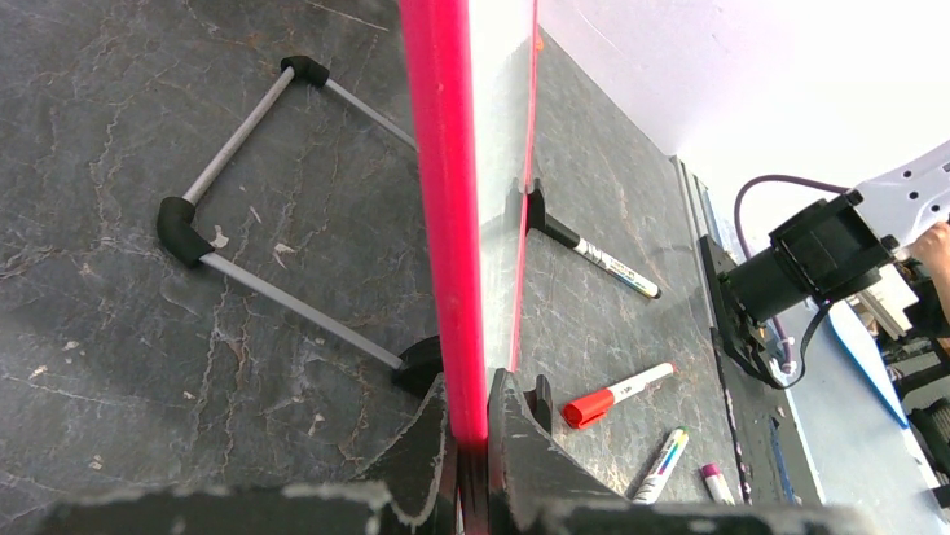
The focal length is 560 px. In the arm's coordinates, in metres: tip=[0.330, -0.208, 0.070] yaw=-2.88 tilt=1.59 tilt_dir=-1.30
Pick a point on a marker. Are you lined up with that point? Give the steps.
Marker: at (673, 448)
Spot straight below the gripper: (354, 473)
Offset right in the image ≈ 0.198 m
Offset up in the image ≈ 0.071 m
Image right, in the arm's axes = (cos(yaw), sin(yaw)) = (cos(-2.88), sin(-2.88)) = (-0.966, -0.259)
Image up, in the arm's axes = (-sin(yaw), cos(yaw)) = (0.259, -0.966)
Move = offset right × image right + offset up × image up = 0.198 × (-0.966, -0.259) + 0.071 × (0.259, -0.966) = (-0.173, -0.120) m
Target = tip + move = (0.330, -0.208) + (-0.173, -0.120) = (0.157, -0.328) m
Length of the move = √((-0.173)² + (-0.120)²) = 0.211 m
Lined up (within 0.02 m)? 0.211 ≥ 0.02, so no
